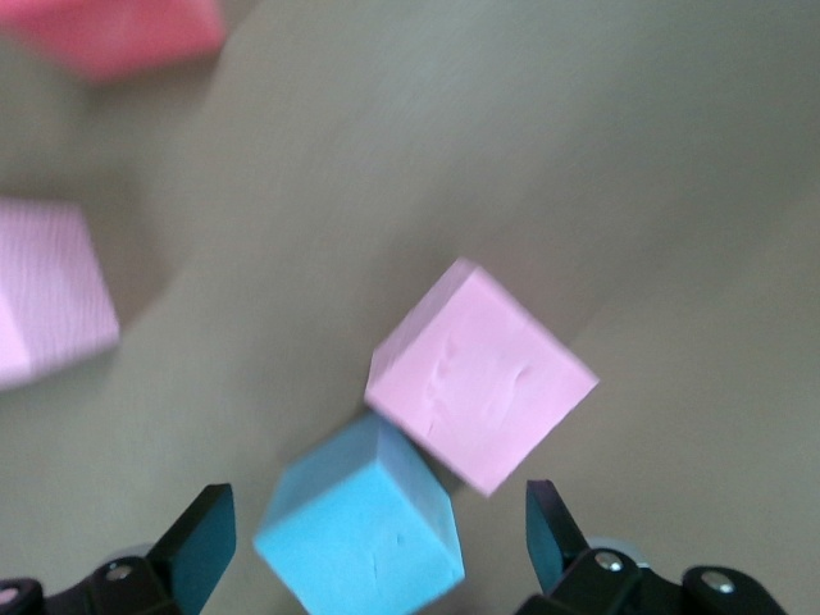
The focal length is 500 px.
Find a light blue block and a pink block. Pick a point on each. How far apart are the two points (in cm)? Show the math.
Light blue block: pixel (364, 531), depth: about 19.0 cm
Pink block: pixel (479, 372), depth: about 18.0 cm
Difference in the image plane: about 7.6 cm
Depth difference = 19.0 - 18.0 = 1.0 cm
Total distance = sqrt(difference in the image plane^2 + depth difference^2) = sqrt(7.6^2 + 1.0^2) = 7.7 cm
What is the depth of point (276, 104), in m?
0.22
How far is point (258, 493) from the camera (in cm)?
24.6
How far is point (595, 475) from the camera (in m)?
0.25
